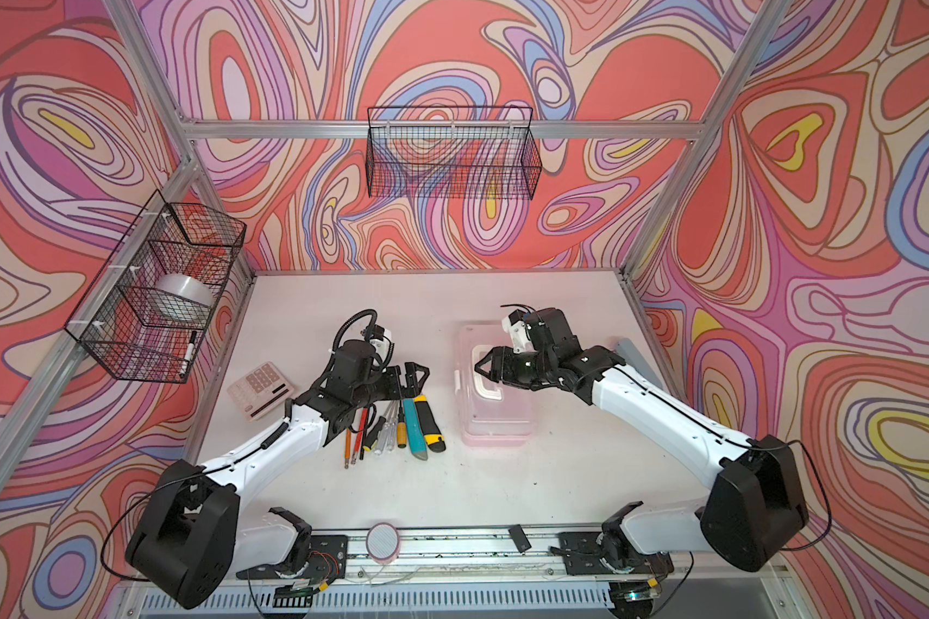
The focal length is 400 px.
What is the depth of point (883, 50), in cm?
58.0
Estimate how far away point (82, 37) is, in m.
0.68
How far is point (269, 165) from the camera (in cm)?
101.2
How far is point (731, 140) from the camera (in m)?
0.87
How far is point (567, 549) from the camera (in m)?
0.75
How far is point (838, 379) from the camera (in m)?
0.64
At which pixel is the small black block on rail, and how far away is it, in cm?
(522, 543), 76.4 cm
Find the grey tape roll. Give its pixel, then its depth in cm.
(181, 286), 75.5 cm
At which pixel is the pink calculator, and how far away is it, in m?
(261, 389), 0.951 m
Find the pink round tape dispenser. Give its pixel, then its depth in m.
(383, 543), 0.715 m
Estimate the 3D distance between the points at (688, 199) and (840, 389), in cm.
55.9
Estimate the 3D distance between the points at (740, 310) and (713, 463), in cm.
55.0
